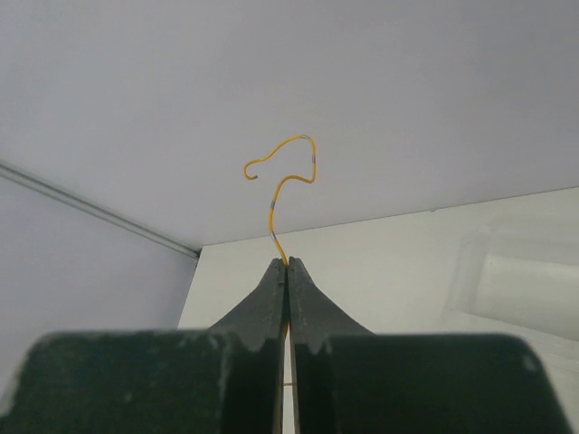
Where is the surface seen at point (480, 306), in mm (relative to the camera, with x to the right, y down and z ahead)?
(252, 113, 464)

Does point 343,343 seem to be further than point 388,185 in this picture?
No

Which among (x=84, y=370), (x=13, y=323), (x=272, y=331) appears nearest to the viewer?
(x=84, y=370)

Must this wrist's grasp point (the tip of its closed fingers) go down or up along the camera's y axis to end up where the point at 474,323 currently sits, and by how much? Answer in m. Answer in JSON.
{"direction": "down", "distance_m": 0.115}

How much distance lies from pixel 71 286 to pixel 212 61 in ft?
2.401

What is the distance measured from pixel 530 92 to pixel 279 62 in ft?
0.852

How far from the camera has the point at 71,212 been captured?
0.885 metres

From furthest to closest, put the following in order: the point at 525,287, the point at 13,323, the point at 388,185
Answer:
the point at 13,323 > the point at 388,185 > the point at 525,287

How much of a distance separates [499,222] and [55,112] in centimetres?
70.2

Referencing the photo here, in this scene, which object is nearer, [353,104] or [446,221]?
[353,104]

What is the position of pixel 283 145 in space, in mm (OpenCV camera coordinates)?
(-10, -112, 516)

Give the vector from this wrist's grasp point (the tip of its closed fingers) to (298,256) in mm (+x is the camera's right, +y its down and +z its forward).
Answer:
(19, 56, 607)

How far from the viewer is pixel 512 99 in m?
0.361

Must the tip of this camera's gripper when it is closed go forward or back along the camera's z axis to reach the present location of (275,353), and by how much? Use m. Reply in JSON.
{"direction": "back", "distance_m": 0.100}

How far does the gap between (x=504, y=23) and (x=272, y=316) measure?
0.340 metres

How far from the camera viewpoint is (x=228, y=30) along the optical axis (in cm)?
36.2

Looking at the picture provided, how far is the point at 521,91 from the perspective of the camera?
351 millimetres

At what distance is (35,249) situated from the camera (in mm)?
821

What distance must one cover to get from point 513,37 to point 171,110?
416 millimetres

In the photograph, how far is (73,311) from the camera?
86.1 cm

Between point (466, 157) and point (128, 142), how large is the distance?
0.533m

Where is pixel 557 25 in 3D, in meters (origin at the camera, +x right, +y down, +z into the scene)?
(0.221, -0.162, 0.290)

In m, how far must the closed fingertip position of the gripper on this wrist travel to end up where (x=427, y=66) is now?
0.298

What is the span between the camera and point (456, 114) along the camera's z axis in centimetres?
39.6

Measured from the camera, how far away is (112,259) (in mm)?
940

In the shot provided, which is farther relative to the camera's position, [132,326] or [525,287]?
[132,326]

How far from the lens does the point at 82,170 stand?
2.480 ft
